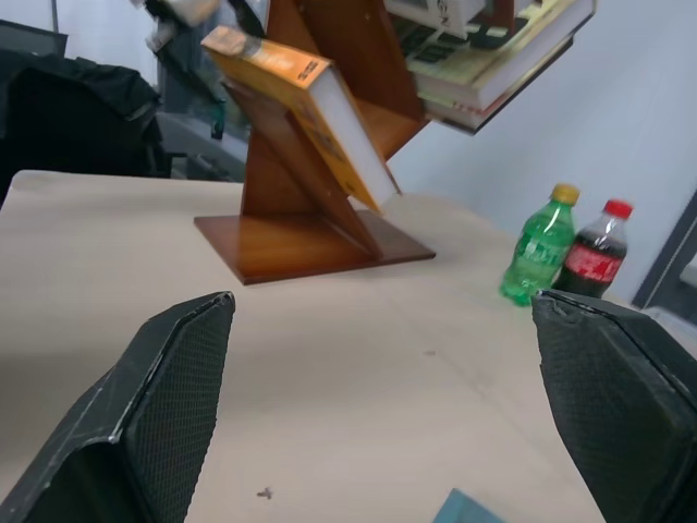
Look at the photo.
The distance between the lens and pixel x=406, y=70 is 45 centimeters.
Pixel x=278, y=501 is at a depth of 24 centimeters.
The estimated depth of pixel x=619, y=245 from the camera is 47 centimeters.
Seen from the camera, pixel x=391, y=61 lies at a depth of 45 centimeters.
